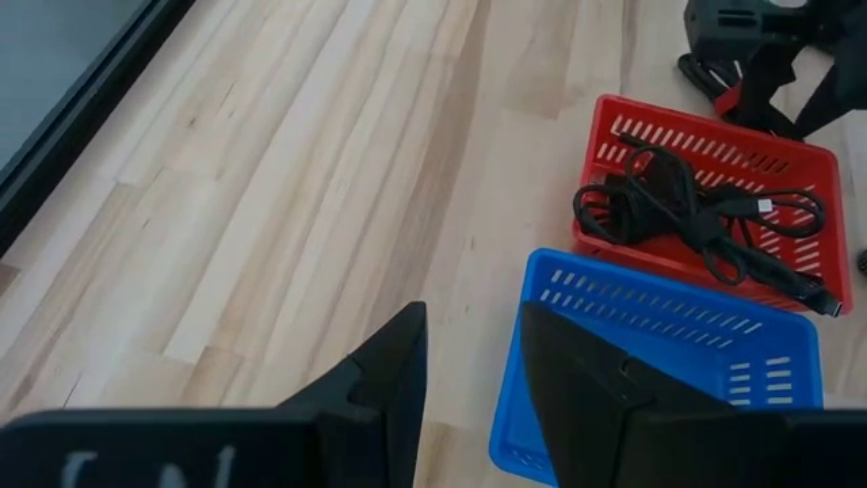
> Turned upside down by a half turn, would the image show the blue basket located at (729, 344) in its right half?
no
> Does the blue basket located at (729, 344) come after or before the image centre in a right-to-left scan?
before
